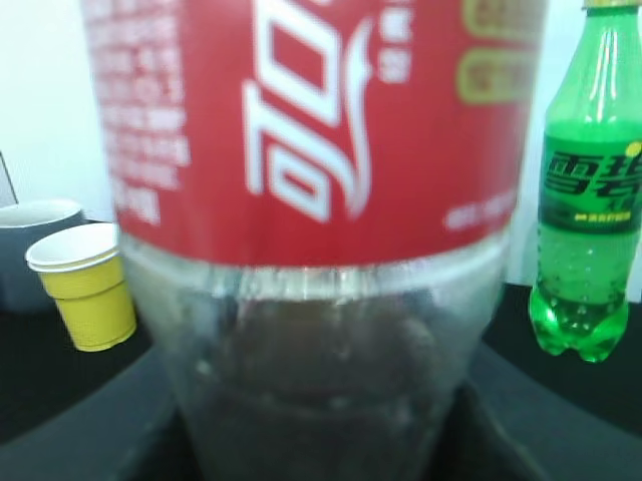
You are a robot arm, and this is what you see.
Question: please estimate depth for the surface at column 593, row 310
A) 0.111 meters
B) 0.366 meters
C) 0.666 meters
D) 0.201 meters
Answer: B)

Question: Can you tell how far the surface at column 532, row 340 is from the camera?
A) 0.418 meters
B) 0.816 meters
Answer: A)

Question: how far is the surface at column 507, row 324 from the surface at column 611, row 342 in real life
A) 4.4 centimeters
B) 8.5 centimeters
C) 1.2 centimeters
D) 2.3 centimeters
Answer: B)

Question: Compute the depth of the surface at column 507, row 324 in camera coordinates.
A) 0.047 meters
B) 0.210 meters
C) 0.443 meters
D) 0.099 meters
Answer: C)

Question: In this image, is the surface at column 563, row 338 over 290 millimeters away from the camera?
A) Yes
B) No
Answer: A)

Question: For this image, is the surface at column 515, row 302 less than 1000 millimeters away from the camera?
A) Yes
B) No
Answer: A)

